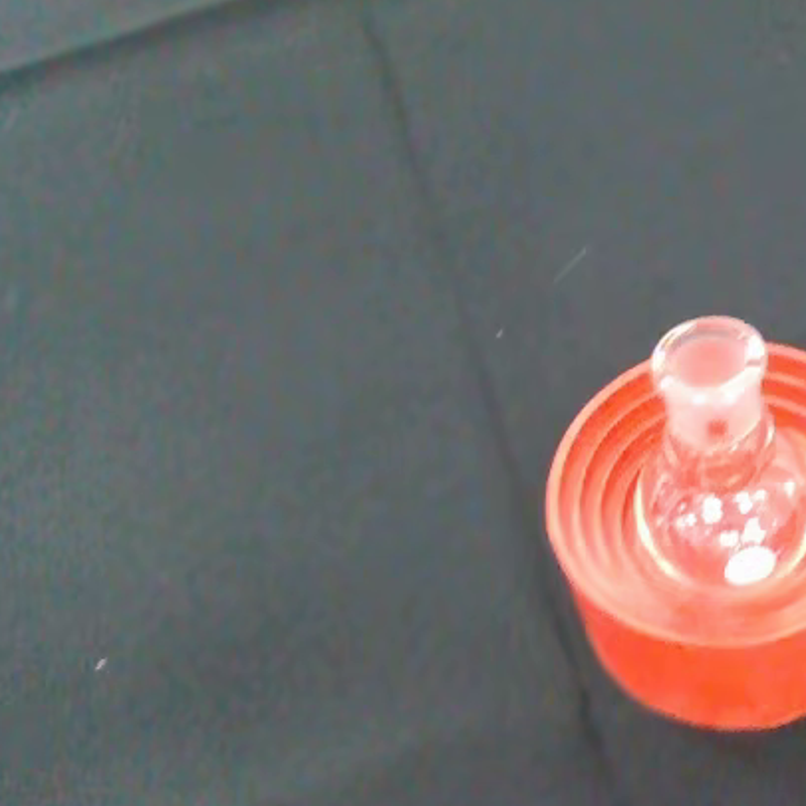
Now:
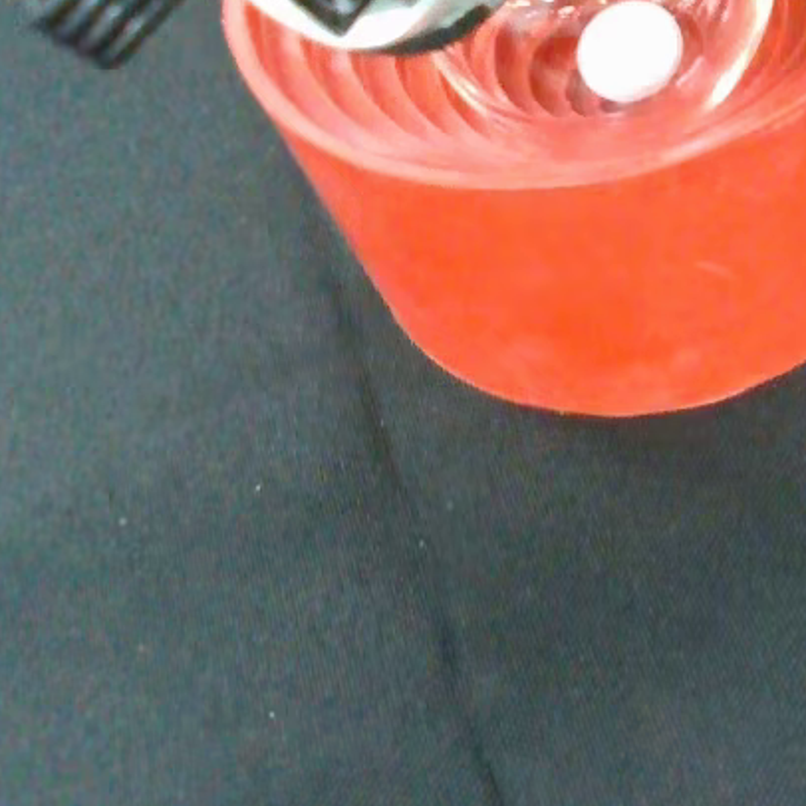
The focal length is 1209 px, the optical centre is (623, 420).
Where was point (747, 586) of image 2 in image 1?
out of view
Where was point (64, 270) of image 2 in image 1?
[403, 605]
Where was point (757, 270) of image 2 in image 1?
[805, 673]
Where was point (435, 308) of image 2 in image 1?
[636, 672]
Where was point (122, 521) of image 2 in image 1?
[448, 765]
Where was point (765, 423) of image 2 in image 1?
[802, 739]
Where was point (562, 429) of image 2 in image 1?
[692, 732]
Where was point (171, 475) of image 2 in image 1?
[474, 739]
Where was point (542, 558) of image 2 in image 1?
out of view
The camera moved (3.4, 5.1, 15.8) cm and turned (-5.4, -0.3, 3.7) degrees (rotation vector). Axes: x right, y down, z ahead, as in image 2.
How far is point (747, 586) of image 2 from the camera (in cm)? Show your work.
Match in image 1: out of view, so can't triangulate
Estimated depth ~ 16.1 cm
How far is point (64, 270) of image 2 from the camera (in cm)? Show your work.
Match in image 1: (403, 605)
Lens distortion: small
With the camera's turn undone = (403, 605) rotated by (5.4, 0.3, -3.7) degrees = (420, 503)
Shift in x = 420 - 64 = 356 px
Pixels from centre = 420 - 623 = -203 px
Depth = (focal length * move right - pixels from centre * move ahead) / shift = (1209 * 3.4 - (-203) * 15.8) / 356 = (4110.6 - (-3207.4)) / 356 = 7318 / 356 = 20.6 cm
